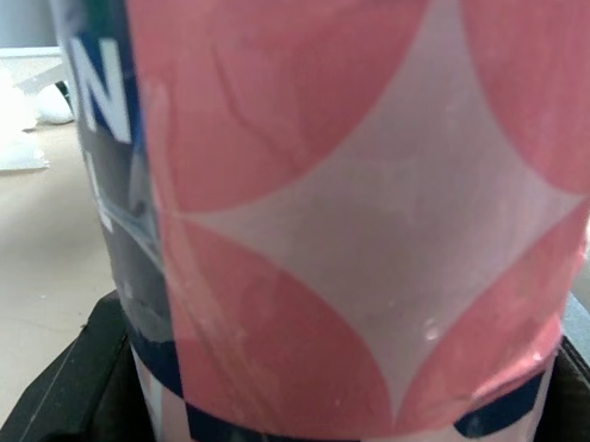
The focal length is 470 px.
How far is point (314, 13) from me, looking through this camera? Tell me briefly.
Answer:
Somewhere near 4.1 centimetres.
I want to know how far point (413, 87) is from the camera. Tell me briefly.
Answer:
Its depth is about 4.3 centimetres.
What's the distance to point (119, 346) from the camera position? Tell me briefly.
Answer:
6.5 centimetres from the camera.
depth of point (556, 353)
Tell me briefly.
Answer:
6.2 centimetres or so.
